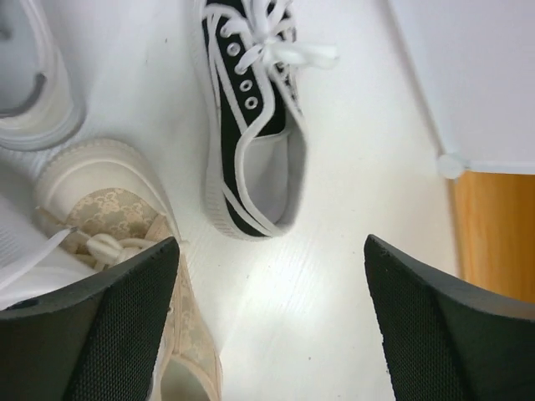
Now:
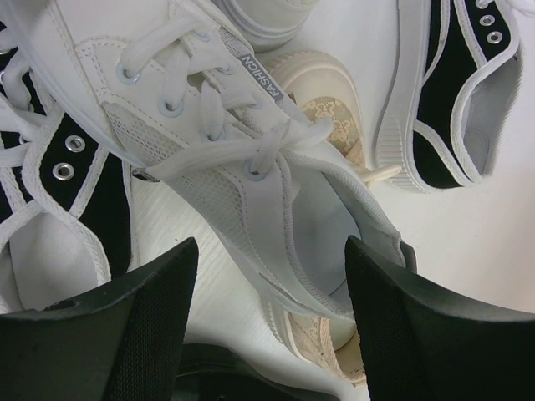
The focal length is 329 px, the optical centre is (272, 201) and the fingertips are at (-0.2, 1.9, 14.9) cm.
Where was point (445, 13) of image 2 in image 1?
[215, 80]
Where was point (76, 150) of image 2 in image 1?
out of view
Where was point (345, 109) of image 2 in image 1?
[131, 194]
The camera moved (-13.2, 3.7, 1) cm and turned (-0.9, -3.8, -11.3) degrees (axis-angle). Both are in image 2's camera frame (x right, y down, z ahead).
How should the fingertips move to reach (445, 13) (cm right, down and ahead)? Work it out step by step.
Match in image 1: (215, 80)
Lens distortion: small
Corrected for the turn = (215, 80) rotated by (0.9, 3.8, 11.3) degrees = (262, 68)
Parallax in x = 262 − 445 = -183 px
Pixels from centre = 262 − 272 = -10 px
Depth = (focal length × move right − pixels from centre × move ahead) ÷ parallax = (329 × (-13.2) − (-10) × 1) ÷ (-183) = (-4342.8 − (-10)) ÷ (-183) = -4332.8 ÷ (-183) = 23.7 cm
Right of the camera ≈ 12.7 cm
Down from the camera ≈ -13.8 cm
Offset = (right, down, depth) − fingertips = (12.7, -13.8, 23.7) − (-0.2, 1.9, 14.9) = (12.9, -15.7, 8.8) cm
Between the fingers? no
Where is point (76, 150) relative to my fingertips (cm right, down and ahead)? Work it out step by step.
Match in image 1: out of view, so can't triangulate
Depth ≈ 15.8 cm
Right of the camera = (x − centre x) × depth ÷ focal length = (76 − 272) × 15.8 ÷ 329 = -9.4 cm
Down from the camera = (y − centre y) × depth ÷ focal length = (150 − 201) × 15.8 ÷ 329 = -2.4 cm
Offset = (right, down, depth) − fingertips = (-9.4, -2.4, 15.8) − (-0.2, 1.9, 14.9) = (-9.2, -4.3, 0.9) cm
Between the fingers? no
